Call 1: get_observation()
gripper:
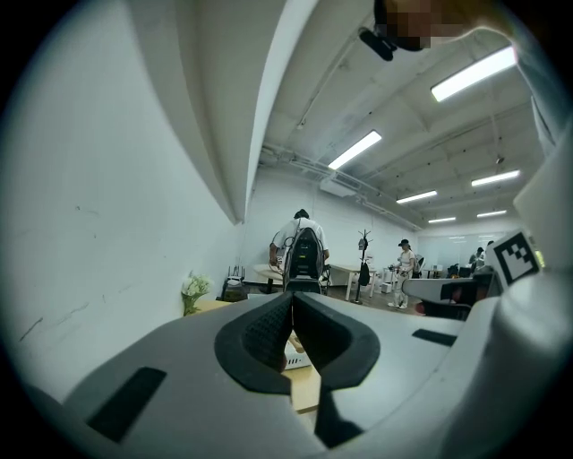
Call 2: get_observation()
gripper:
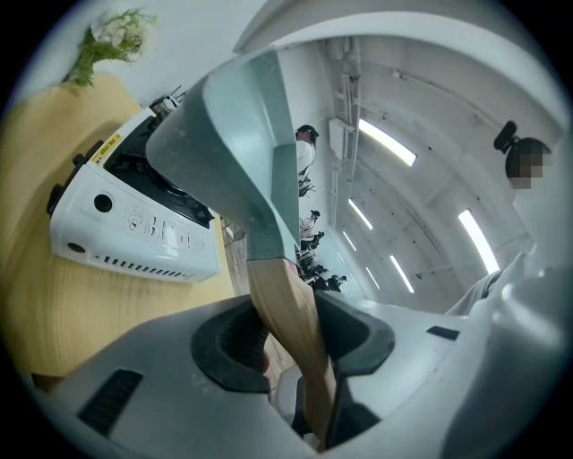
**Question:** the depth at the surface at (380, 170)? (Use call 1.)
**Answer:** 3.05 meters.

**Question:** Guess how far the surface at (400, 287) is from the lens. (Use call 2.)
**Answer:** 4.06 meters.

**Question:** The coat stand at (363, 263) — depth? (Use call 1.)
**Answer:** 2.77 meters.

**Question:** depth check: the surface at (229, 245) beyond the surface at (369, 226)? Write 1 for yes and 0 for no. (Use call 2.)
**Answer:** 0

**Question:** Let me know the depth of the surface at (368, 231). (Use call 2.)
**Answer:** 5.22 meters.

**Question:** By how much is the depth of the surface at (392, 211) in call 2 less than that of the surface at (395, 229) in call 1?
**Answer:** 1.41 meters.

